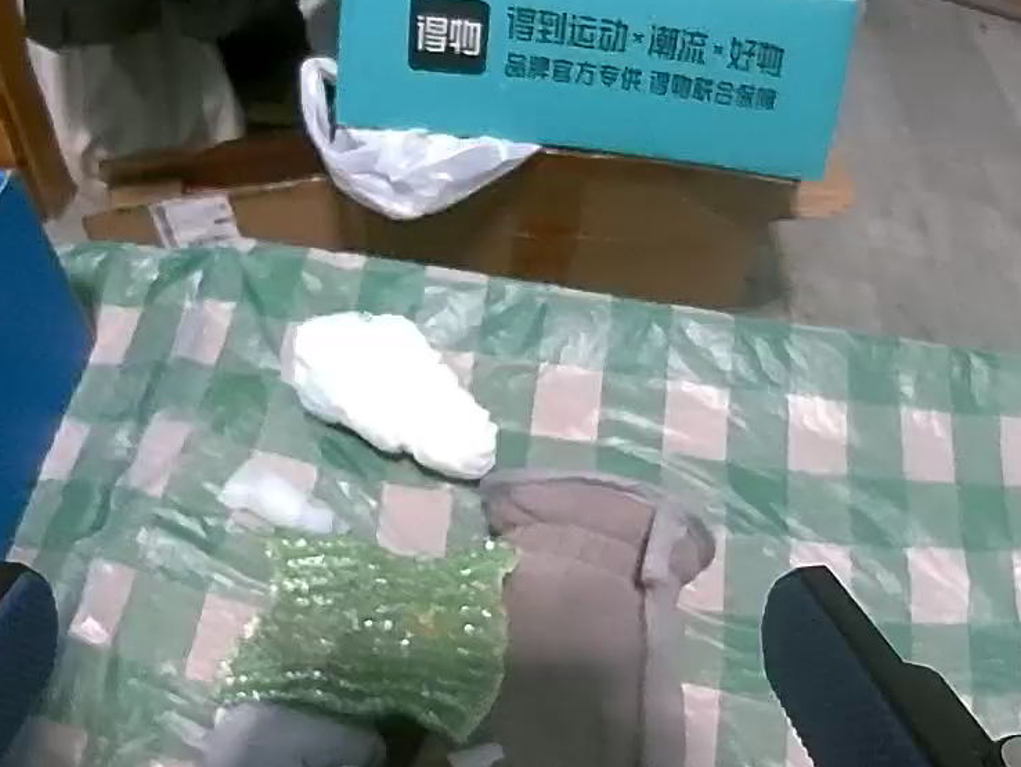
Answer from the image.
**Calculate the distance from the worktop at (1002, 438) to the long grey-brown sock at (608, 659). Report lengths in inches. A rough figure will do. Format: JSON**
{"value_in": 10}

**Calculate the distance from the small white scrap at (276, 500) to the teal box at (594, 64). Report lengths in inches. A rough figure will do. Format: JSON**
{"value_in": 14}

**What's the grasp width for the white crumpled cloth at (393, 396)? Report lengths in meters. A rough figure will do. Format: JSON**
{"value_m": 0.05}

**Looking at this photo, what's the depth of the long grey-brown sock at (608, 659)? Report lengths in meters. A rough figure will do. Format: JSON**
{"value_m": 0.27}

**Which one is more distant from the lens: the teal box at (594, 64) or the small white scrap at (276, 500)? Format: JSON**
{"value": "teal box"}

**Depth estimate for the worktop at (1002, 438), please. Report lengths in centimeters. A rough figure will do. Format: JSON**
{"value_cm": 35}

